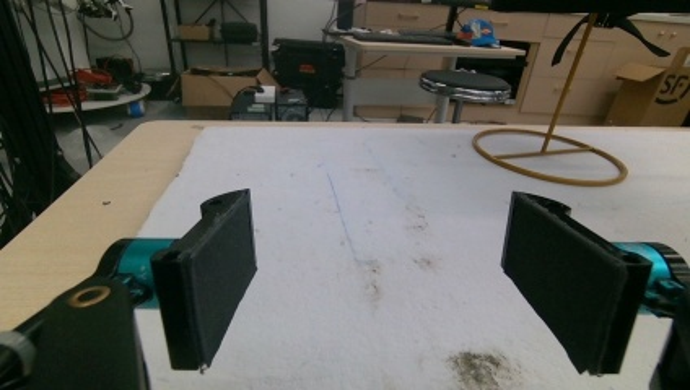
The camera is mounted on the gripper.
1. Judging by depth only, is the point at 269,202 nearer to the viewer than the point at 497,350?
Nope.
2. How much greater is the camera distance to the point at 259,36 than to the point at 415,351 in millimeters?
2821
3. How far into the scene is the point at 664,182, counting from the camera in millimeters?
363
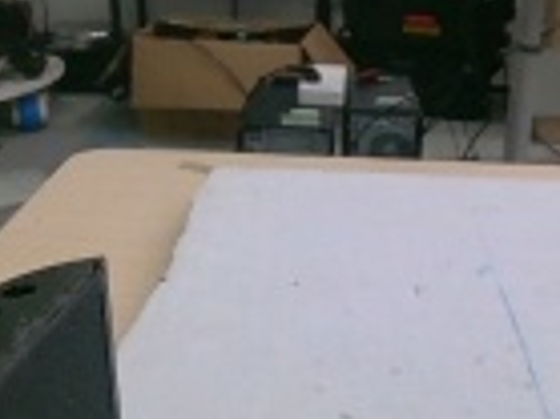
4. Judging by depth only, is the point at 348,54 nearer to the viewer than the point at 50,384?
Nope.
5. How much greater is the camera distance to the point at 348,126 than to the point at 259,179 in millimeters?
1298
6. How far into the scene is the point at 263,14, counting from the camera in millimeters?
3317
